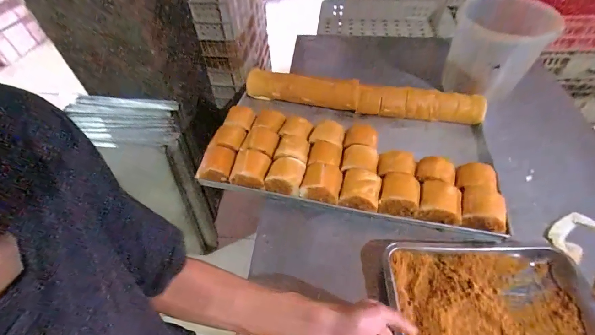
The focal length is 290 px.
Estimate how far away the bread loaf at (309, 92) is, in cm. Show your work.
Edge pixels: (246, 82), (359, 96)
Real size ≈ 35.8 cm
Apparent size = √((359 − 246)² + (96 − 82)²) = 114 px
Distance = focal length × real size / apparent size = 290 × 35.8 / 114 = 91.1 cm
